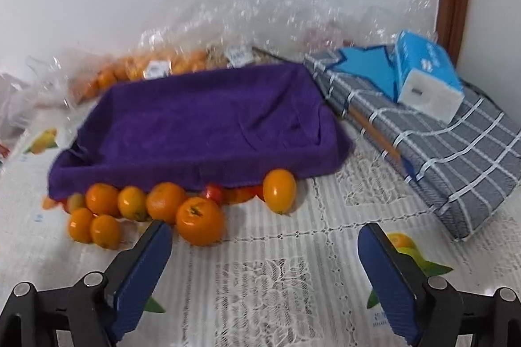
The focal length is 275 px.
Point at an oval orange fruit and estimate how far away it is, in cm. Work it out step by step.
Pixel: (279, 190)
Edge pixels: (279, 169), (279, 214)
Span in pixels = 214 - 169 = 45 px
Physical span: about 4.1 cm
Distance = focal length * physical span / span in pixels = 275 * 4.1 / 45 = 25.1 cm
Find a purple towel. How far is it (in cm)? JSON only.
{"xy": [206, 125], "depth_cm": 35.4}
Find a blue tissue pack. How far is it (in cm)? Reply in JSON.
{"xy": [428, 76], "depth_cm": 28.6}
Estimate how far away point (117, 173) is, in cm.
26.2
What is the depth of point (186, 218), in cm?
21.6
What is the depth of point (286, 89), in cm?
38.6
